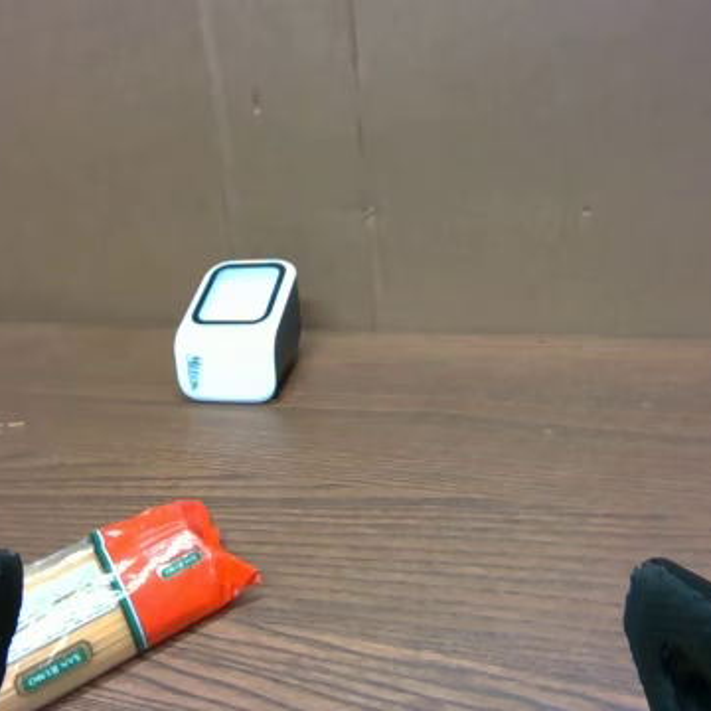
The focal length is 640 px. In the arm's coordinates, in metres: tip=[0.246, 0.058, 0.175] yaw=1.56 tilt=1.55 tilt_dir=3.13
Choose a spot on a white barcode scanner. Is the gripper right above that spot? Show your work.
White barcode scanner: at (239, 328)
Spot straight below the gripper: below the image
Gap right in the image ≈ -0.085 m
Gap up in the image ≈ 0.419 m
Image right, in the arm's axes = (cos(yaw), sin(yaw)) = (cos(1.56), sin(1.56)) = (0.011, 1.000)
Image up, in the arm's axes = (-sin(yaw), cos(yaw)) = (-1.000, 0.011)
Move = gap right * image right + gap up * image up = -0.085 * (0.011, 1.000) + 0.419 * (-1.000, 0.011) = (-0.420, -0.080) m
New position = tip + move = (0.246, 0.058) + (-0.420, -0.080) = (-0.174, -0.022) m
Length of the move = sqrt((-0.420)^2 + (-0.080)^2) = 0.428 m
Lined up (within 0.02 m)? 0.428 >= 0.02, so no
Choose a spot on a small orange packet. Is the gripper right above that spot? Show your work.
Small orange packet: at (147, 575)
Spot straight below the gripper: below the image
Gap right in the image ≈ -0.105 m
Gap up in the image ≈ 0.171 m
Image right, in the arm's axes = (cos(yaw), sin(yaw)) = (cos(1.56), sin(1.56)) = (0.011, 1.000)
Image up, in the arm's axes = (-sin(yaw), cos(yaw)) = (-1.000, 0.011)
Move = gap right * image right + gap up * image up = -0.105 * (0.011, 1.000) + 0.171 * (-1.000, 0.011) = (-0.172, -0.103) m
New position = tip + move = (0.246, 0.058) + (-0.172, -0.103) = (0.074, -0.045) m
Length of the move = sqrt((-0.172)^2 + (-0.103)^2) = 0.200 m
Lined up (within 0.02 m)? 0.200 >= 0.02, so no
